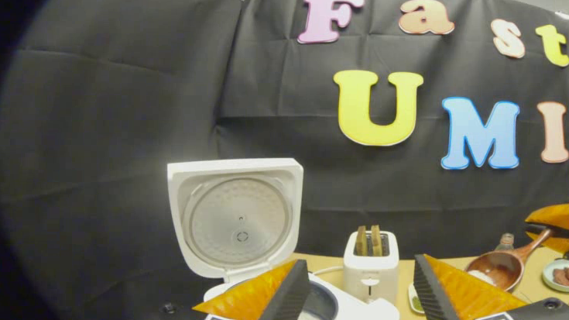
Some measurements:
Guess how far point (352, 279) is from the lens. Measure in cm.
50.8 centimeters
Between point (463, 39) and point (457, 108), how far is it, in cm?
37.5 centimeters
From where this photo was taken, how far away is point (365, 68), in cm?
87.8 centimeters
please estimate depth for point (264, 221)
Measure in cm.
48.5 centimeters
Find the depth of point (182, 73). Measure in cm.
86.7 centimeters
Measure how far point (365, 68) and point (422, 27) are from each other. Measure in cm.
34.9 centimeters
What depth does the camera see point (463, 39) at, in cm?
72.5 centimeters
